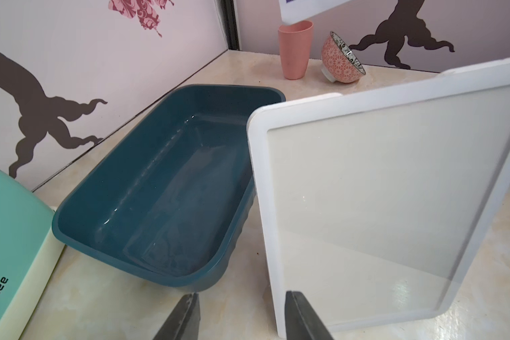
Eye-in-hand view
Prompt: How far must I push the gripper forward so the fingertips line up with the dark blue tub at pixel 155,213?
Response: 23 cm.

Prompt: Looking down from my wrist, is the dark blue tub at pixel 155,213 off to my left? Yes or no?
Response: Yes.

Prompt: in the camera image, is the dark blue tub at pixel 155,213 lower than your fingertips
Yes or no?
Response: No.

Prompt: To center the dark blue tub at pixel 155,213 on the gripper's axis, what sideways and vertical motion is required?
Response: Left: 13 cm, then down: 12 cm.

